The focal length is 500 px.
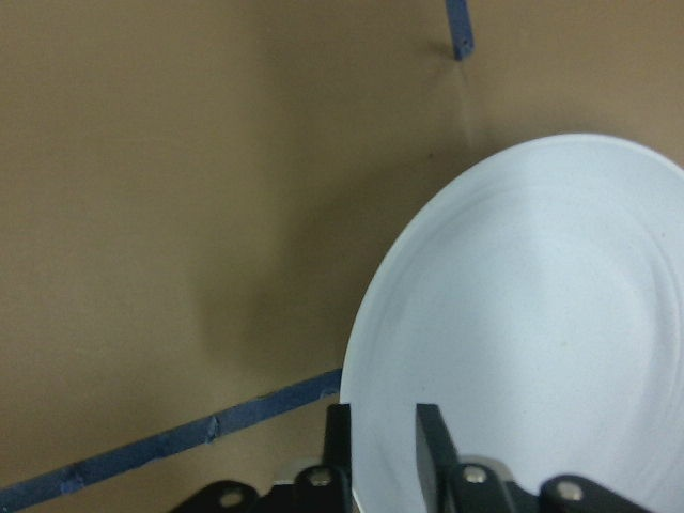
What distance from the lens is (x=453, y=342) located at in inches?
8.40

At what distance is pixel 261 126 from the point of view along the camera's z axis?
18.6 cm

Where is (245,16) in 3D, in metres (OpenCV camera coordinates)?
(-0.036, -0.088, 0.180)

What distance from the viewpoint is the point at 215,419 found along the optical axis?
0.629 ft

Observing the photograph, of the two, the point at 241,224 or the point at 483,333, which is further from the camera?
the point at 483,333

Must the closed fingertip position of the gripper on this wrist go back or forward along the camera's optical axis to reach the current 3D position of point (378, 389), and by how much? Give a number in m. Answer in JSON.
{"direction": "forward", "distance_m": 0.041}

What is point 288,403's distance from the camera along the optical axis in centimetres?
20.0

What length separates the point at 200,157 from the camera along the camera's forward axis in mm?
181

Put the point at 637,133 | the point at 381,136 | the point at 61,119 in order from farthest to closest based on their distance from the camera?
the point at 637,133 > the point at 381,136 > the point at 61,119

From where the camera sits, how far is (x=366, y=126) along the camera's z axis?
0.197 meters

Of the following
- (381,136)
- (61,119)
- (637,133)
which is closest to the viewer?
(61,119)

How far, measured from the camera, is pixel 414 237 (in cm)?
18.7

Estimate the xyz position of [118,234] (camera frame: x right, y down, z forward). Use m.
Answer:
(-0.081, -0.009, 0.176)

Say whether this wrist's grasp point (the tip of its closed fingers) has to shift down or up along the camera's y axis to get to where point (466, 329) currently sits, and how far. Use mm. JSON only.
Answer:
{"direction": "up", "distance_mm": 27}

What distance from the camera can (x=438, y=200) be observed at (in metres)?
0.182

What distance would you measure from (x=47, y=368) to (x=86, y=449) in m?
0.034

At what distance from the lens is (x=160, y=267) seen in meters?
0.181

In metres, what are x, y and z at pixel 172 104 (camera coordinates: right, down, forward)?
(-0.061, -0.055, 0.176)

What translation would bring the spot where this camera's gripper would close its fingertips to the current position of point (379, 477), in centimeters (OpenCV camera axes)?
(0.2, 3.0, 3.7)

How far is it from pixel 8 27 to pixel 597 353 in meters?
0.270

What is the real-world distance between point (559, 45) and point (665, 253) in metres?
0.108

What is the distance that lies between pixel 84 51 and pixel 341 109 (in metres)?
0.091

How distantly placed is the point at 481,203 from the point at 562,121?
61 mm

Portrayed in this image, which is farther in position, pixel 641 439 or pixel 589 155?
pixel 641 439

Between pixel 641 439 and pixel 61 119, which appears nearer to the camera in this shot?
pixel 61 119

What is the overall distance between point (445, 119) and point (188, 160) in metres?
0.104

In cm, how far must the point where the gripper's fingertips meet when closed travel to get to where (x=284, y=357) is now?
5.6
